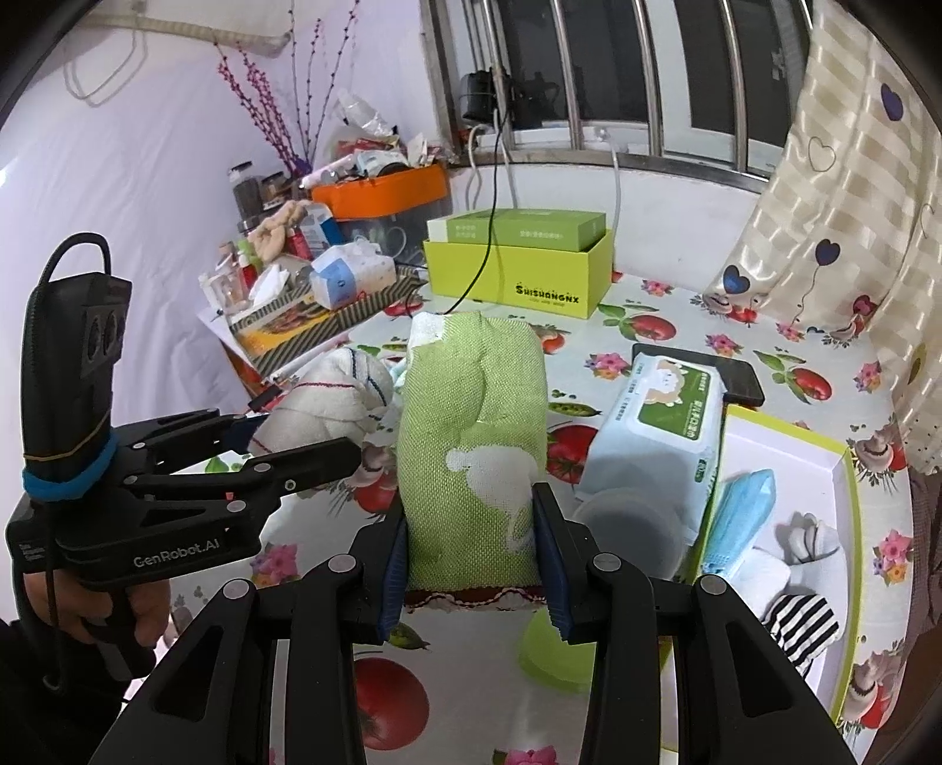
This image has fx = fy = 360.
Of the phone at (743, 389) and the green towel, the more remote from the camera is the phone.
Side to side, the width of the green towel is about 5 centimetres.
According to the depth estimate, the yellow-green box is 48 centimetres from the camera.
